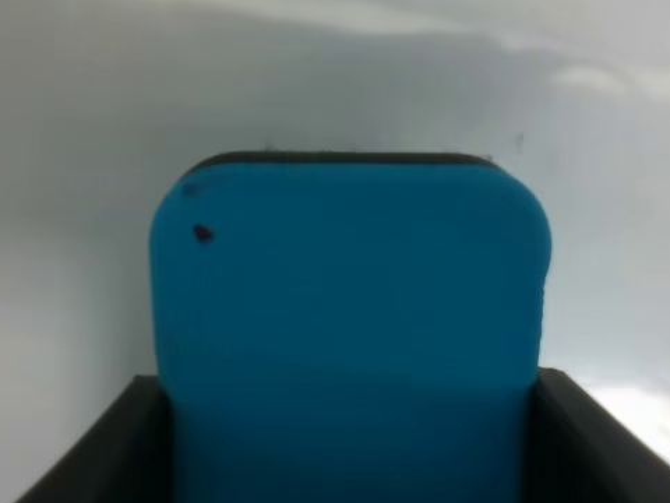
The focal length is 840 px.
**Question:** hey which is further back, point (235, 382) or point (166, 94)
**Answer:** Point (166, 94)

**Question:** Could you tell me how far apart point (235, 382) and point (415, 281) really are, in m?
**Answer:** 0.031 m

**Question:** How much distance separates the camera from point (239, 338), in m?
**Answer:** 0.124 m

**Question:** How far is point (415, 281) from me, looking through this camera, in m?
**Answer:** 0.123 m

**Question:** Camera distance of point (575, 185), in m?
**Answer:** 0.187 m

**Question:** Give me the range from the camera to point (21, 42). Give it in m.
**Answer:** 0.180 m

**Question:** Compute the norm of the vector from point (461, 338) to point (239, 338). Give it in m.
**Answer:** 0.033 m

